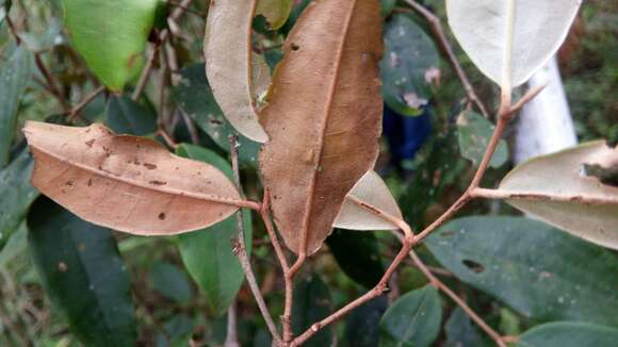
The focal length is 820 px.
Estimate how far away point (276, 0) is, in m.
0.31
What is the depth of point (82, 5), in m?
0.34
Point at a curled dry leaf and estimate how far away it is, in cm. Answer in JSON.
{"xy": [128, 181], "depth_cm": 30.1}
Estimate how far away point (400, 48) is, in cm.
47.2
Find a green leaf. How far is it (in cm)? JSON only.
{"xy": [214, 247], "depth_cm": 38.3}
